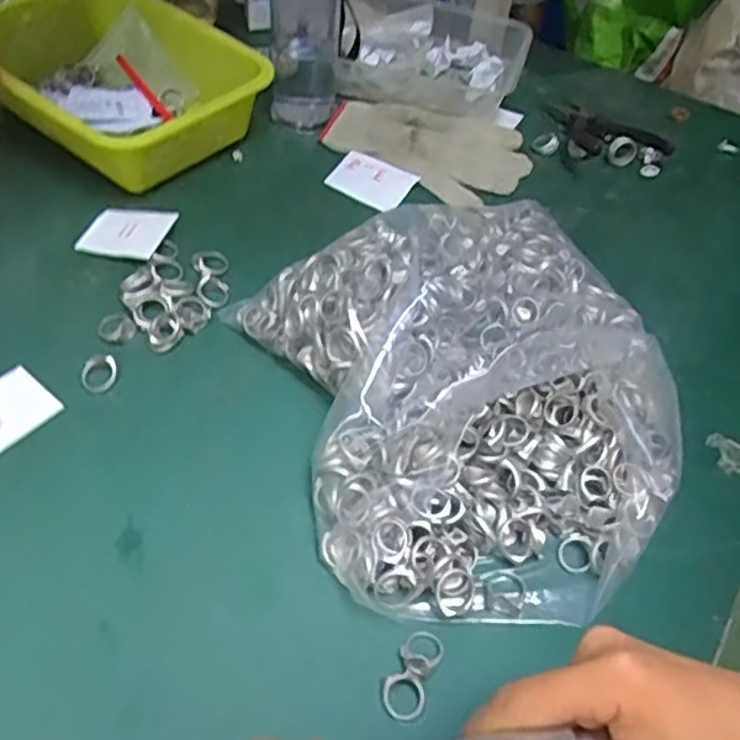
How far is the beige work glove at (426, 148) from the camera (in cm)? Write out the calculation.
Opposite edges: (320, 138), (531, 171)
True size ≈ 21.1 cm
Size in pixels = √((531 − 320)² + (171 − 138)²) = 214 px
Focal length ≈ 730 px
Distance from the camera = focal length × true size / size in pixels = 730 × 21.1 / 214 = 72.0 cm
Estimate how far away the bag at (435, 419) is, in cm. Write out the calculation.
Opposite edges: (227, 321), (643, 321)
True size ≈ 28.5 cm
Size in pixels = 643 − 227 = 416 px
Distance from the camera = focal length × true size / size in pixels = 730 × 28.5 / 416 = 50.0 cm
